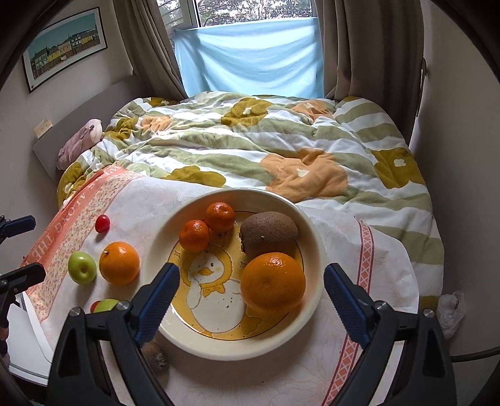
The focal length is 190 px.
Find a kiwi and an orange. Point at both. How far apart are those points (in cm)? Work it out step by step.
Kiwi: pixel (268, 231), depth ≈ 18.5 cm
Orange: pixel (273, 279), depth ≈ 14.8 cm
Offset in the image plane ≈ 3.6 cm
Depth offset = 18.5 - 14.8 = 3.7 cm
Total distance = √(offset in the image plane² + depth offset²) = √(3.6² + 3.7²) = 5.2 cm
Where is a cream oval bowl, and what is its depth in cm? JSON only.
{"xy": [252, 200], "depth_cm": 24.5}
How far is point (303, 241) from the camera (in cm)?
20.2
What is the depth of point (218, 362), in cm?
14.8
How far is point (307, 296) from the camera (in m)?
0.161
